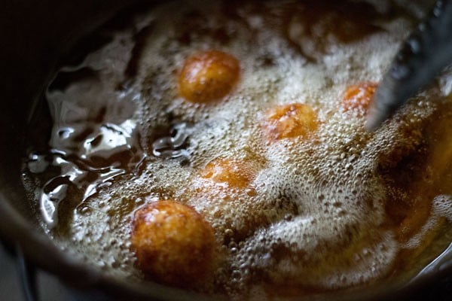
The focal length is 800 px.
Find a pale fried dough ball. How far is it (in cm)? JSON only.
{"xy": [172, 244], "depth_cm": 35.6}
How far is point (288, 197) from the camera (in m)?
0.395
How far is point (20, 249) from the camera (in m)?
0.309
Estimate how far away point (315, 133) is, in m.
0.412
